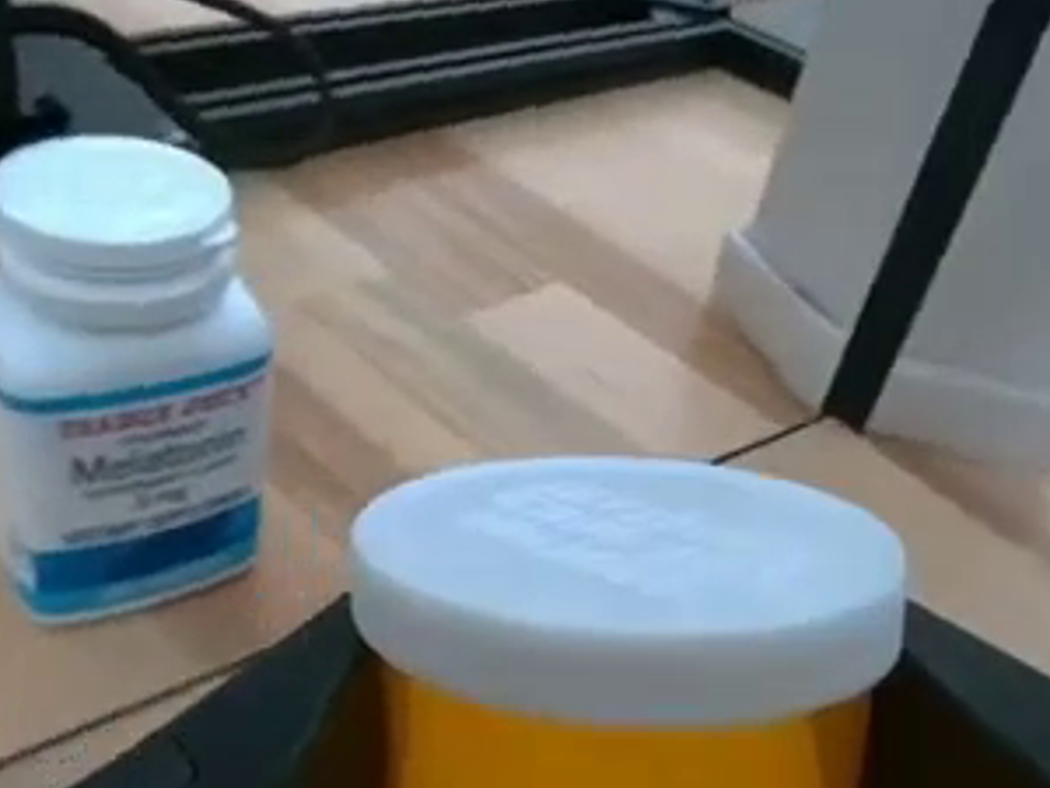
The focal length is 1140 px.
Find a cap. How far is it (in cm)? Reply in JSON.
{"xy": [628, 597], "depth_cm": 8.2}
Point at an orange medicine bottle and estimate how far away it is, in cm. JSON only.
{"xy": [617, 772], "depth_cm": 7.9}
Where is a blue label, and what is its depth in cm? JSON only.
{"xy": [141, 562], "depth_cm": 21.6}
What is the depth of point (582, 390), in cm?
30.4
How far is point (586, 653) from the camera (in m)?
0.077
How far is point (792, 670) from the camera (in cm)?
7.8
